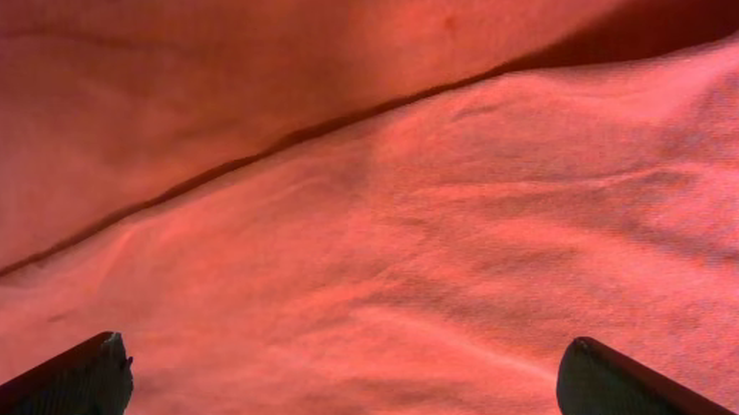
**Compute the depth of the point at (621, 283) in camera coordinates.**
Roughly 6.9in.

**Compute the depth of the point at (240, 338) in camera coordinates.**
Roughly 8.6in.

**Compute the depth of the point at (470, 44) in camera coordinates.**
Roughly 6.5in.

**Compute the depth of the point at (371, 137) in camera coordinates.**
Roughly 7.2in.

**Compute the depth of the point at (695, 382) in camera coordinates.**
Roughly 7.1in.

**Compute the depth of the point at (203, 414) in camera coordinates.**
Roughly 9.3in.

